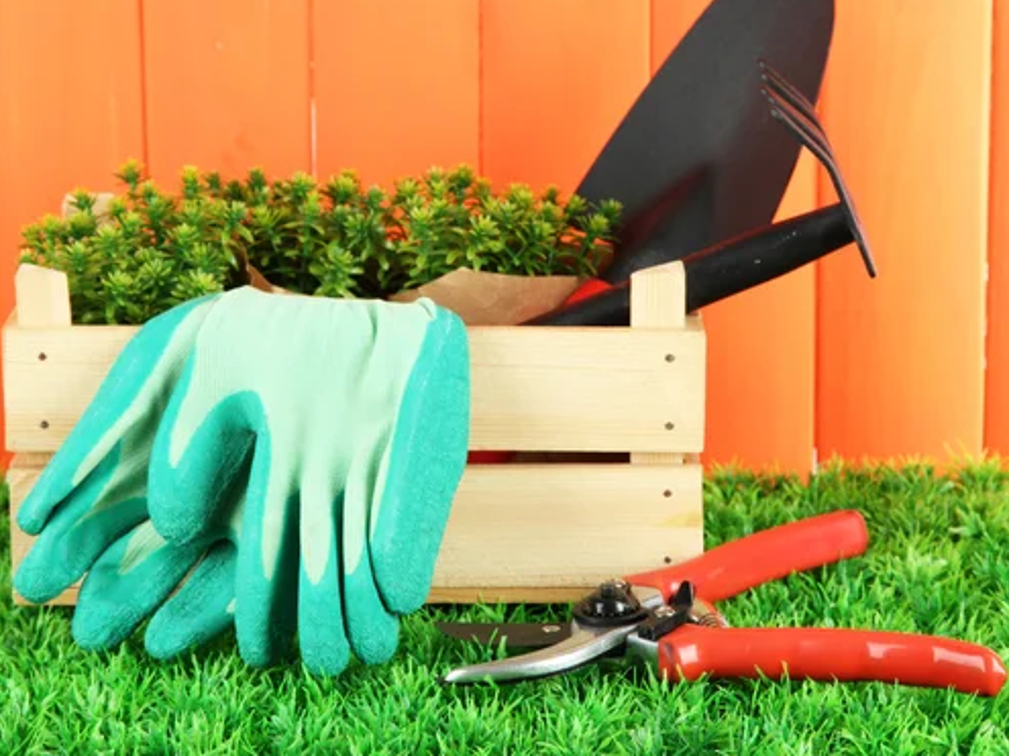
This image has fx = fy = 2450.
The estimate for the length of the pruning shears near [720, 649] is 191mm.
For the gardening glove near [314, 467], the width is 104mm.
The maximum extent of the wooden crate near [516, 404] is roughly 259mm.
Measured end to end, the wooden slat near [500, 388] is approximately 259mm.
